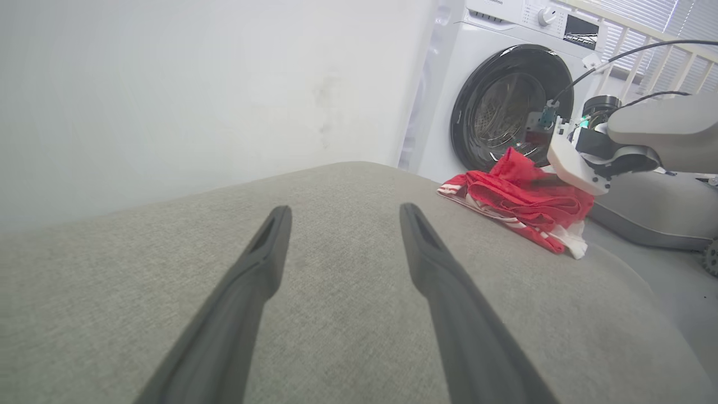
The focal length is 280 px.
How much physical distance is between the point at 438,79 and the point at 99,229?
979 mm

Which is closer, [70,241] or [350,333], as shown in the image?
[350,333]

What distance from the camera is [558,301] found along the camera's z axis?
0.768 ft

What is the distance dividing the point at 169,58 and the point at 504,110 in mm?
1038

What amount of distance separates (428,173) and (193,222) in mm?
902

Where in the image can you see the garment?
[522,202]

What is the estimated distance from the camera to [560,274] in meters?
0.276

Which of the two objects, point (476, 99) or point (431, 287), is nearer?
point (431, 287)

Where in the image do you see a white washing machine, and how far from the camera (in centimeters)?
(505,112), 102.1 centimeters

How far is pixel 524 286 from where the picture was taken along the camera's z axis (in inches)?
9.55

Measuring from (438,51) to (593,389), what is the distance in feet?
3.286

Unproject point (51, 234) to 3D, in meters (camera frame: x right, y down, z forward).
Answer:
(-0.240, 0.034, 0.201)

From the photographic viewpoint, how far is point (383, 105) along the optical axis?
887 millimetres

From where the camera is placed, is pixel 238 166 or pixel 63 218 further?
pixel 238 166

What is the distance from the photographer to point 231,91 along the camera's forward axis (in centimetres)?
48.0

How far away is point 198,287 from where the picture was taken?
0.560ft

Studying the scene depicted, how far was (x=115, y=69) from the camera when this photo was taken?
0.341 m

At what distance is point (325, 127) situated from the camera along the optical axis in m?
0.703

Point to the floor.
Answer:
[689, 292]

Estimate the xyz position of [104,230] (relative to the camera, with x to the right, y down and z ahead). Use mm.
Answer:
(-209, 32, 218)
